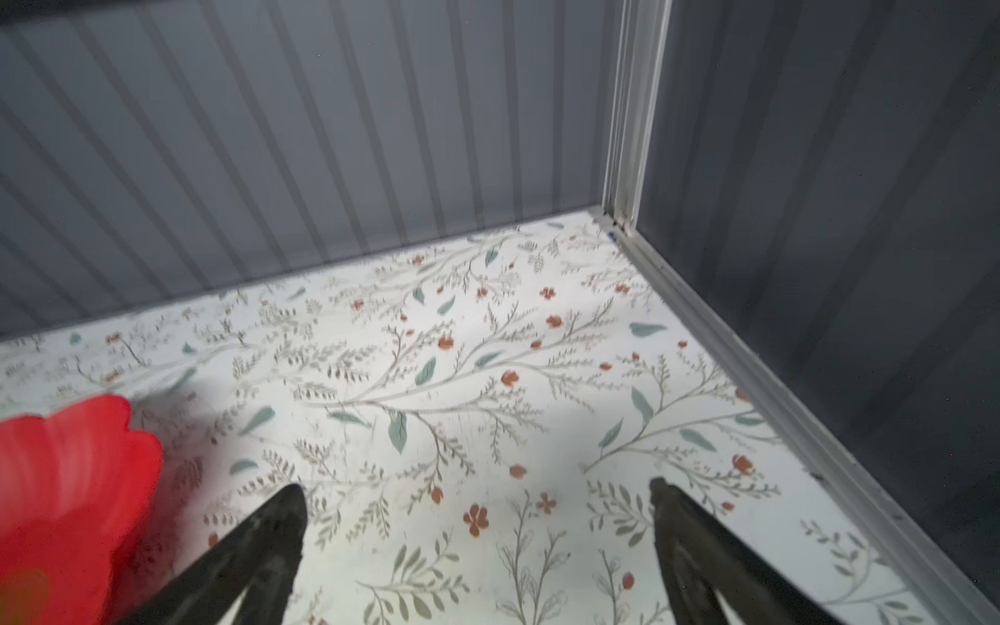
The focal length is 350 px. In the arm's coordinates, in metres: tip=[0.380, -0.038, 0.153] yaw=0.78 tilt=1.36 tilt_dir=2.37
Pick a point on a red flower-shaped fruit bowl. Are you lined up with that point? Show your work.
Red flower-shaped fruit bowl: at (81, 467)
Going straight down, the gripper lands: below the image
Gap right in the image ≈ -0.326 m
Gap up in the image ≈ 0.099 m
Image right, in the arm's axes = (cos(yaw), sin(yaw)) = (cos(0.78), sin(0.78)) = (0.711, 0.703)
Image up, in the arm's axes = (-sin(yaw), cos(yaw)) = (-0.703, 0.711)
Move = gap right × image right + gap up × image up = -0.326 × (0.711, 0.703) + 0.099 × (-0.703, 0.711) = (-0.301, -0.159) m
Goal = tip + move = (0.380, -0.038) + (-0.301, -0.159) = (0.079, -0.197) m
Distance to move = √((-0.301)² + (-0.159)²) = 0.340 m
Lined up (within 0.02 m)? 0.340 ≥ 0.02, so no
